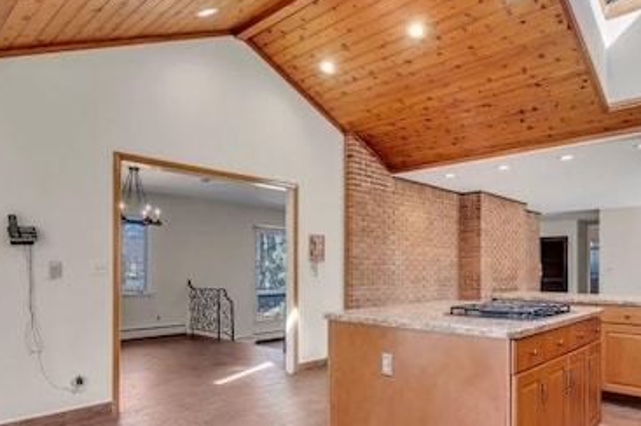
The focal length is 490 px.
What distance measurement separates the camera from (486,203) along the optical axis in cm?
767

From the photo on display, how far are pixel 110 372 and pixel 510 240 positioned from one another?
6.68m

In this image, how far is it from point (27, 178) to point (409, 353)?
2960 mm

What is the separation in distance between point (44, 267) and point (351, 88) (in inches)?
132

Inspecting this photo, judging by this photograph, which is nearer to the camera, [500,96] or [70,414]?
[70,414]

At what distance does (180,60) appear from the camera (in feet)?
15.2

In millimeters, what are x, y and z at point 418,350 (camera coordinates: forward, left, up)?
(2525, -519, -728)

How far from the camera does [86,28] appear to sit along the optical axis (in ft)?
12.5

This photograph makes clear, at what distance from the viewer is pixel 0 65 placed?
3635 mm

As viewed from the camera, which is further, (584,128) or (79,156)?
(584,128)

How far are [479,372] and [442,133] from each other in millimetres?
3710

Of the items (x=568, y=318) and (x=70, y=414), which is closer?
(x=568, y=318)

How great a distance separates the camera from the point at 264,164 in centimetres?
520

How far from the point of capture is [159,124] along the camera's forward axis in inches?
174

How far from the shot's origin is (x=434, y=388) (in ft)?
7.98

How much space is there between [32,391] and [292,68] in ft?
12.5

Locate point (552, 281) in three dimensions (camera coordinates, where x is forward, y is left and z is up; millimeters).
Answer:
(11301, -5470, -1645)

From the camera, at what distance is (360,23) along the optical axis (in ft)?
14.6

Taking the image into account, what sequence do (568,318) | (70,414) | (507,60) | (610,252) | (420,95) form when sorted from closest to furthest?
(568,318)
(70,414)
(507,60)
(420,95)
(610,252)

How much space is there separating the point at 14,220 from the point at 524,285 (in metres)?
8.13

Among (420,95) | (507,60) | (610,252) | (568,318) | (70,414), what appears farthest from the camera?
(610,252)

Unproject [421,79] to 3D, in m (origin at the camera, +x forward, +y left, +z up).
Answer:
(4.88, -0.98, 1.26)

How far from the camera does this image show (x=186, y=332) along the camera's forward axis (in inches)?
352
